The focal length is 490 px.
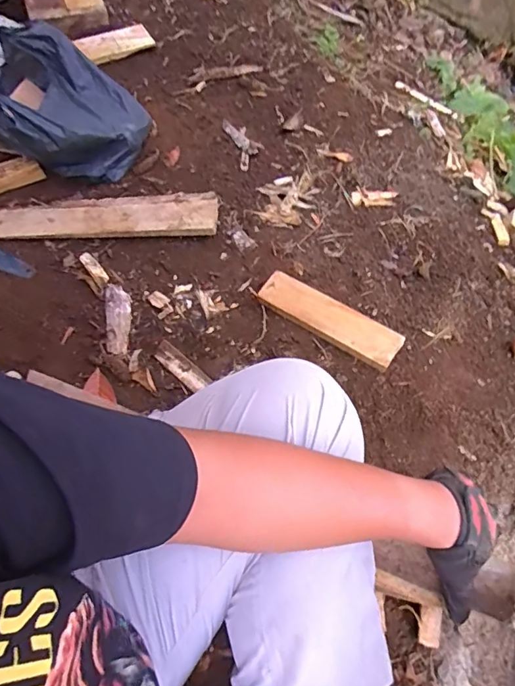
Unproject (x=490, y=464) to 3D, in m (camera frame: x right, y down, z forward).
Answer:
(0.330, 0.171, 0.668)

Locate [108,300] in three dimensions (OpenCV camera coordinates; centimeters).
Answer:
(-25.5, -7.3, 85.7)

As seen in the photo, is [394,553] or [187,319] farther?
[187,319]

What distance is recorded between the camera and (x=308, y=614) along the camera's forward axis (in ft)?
1.528

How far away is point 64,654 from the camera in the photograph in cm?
29.4

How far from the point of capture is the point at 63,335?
2.741ft

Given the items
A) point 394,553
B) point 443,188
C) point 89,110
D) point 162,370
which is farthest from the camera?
point 443,188

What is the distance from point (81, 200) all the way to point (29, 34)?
30.8 centimetres

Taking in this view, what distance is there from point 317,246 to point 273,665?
2.113 feet

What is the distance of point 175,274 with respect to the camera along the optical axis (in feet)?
2.893

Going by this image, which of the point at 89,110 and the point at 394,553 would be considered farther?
the point at 89,110

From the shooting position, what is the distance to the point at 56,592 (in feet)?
0.966

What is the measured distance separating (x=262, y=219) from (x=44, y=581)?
0.732 metres

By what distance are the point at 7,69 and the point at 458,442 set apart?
1.087 meters

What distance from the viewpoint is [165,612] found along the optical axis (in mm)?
477

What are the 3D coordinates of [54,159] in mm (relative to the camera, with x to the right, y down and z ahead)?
(-396, -362, 986)

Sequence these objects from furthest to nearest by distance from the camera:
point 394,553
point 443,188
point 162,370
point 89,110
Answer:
point 443,188, point 89,110, point 162,370, point 394,553

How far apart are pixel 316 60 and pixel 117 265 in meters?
0.911

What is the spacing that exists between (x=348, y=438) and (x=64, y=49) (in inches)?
36.73

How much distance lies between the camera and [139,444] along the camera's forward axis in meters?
0.330

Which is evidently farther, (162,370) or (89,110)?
(89,110)

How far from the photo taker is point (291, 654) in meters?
0.455

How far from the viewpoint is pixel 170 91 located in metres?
1.140
